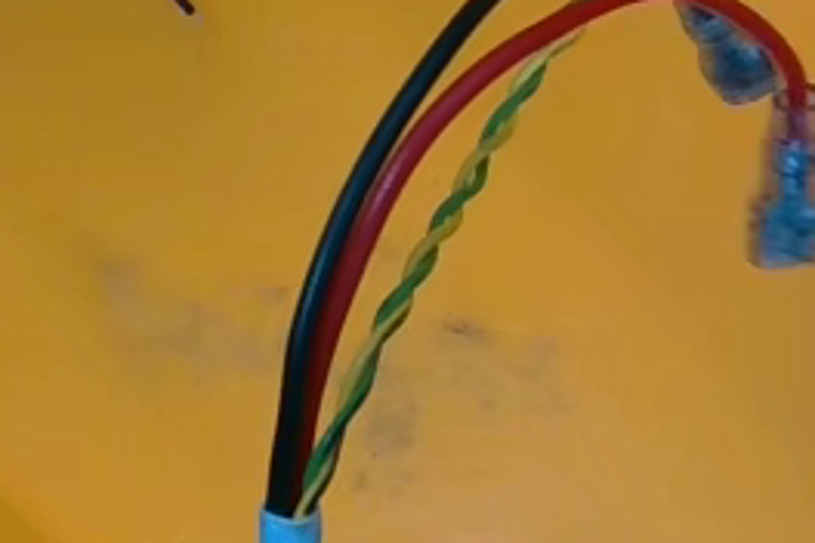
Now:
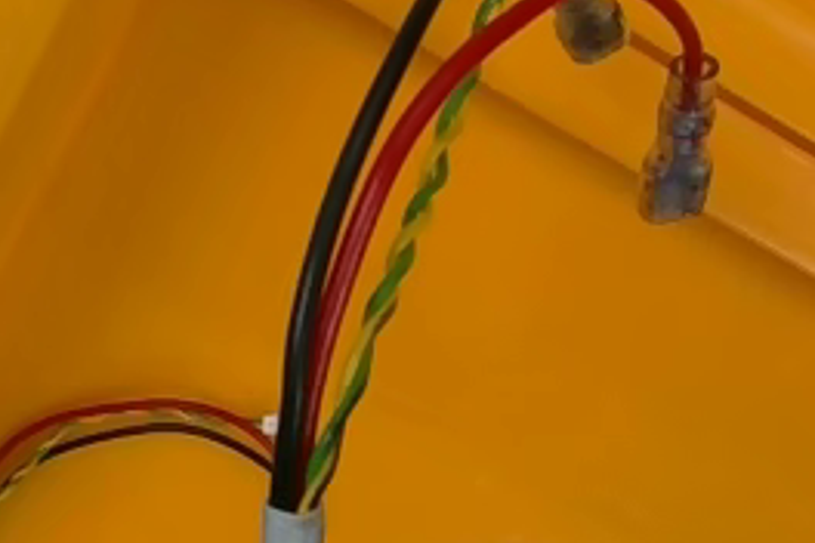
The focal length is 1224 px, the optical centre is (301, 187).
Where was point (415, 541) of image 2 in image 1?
[299, 111]
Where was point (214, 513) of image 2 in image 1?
[88, 18]
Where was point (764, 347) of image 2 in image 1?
out of view
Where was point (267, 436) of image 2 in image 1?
out of view
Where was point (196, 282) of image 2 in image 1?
out of view
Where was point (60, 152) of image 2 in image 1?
out of view
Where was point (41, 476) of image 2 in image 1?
out of view
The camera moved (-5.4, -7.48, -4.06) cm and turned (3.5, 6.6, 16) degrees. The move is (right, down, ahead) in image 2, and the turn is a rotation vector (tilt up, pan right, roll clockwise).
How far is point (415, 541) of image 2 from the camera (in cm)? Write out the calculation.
Match in image 1: (299, 111)
Lens distortion: small
Without the rotation = (299, 111) rotated by (-3.5, -6.6, -16) degrees = (149, 208)
Shift in y = 208 − 541 = -333 px
Pixels from centre = 208 − 187 = 21 px
Depth = (focal length × move down − pixels from centre × move ahead) / shift = (1224 × (-7.48) − 21 × (-4.06)) / (-333) = (-9155.52 − (-85.26)) / (-333) = -9070.26 / (-333) = 27.2 cm
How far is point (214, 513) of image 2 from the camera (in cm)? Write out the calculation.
Match in image 1: (88, 18)
Lens distortion: small
Without the rotation = (88, 18) rotated by (-3.5, -6.6, -16) degrees = (-87, 176)
Shift in y = 176 − 513 = -337 px
Pixels from centre = 176 − 187 = -11 px
Depth = (focal length × move down − pixels from centre × move ahead) / shift = (1224 × (-7.48) − (-11) × (-4.06)) / (-337) = (-9155.52 − 44.66) / (-337) = -9200.18 / (-337) = 27.3 cm
